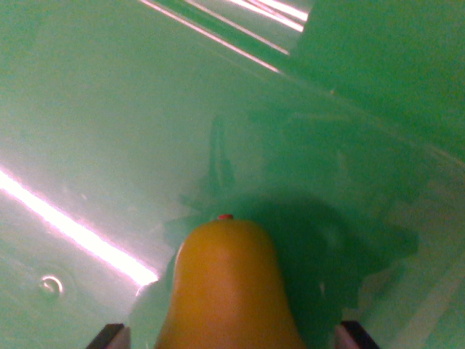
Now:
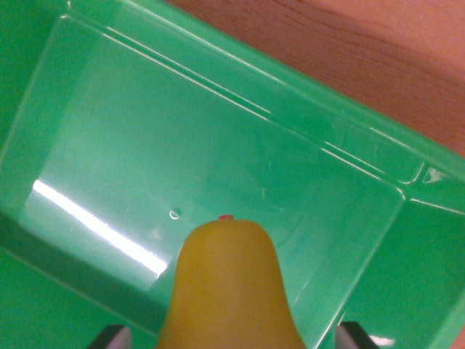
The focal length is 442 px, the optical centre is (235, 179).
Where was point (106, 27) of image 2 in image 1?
out of view
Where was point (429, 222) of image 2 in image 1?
out of view
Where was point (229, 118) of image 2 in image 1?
[170, 62]
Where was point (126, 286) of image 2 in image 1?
out of view
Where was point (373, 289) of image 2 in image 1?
out of view
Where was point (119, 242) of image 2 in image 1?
out of view
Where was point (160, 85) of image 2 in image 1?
out of view
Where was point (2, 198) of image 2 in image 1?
out of view
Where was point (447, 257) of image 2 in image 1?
out of view
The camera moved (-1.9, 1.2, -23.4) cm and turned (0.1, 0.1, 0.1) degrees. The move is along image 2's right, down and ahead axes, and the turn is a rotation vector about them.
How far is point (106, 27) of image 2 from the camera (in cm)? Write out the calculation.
Same point in image 1: out of view, so can't triangulate
Depth by eye ≈ 39.4 cm
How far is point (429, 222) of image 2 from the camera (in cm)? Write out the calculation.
Same point in image 1: out of view, so can't triangulate
Depth by eye ≈ 33.5 cm
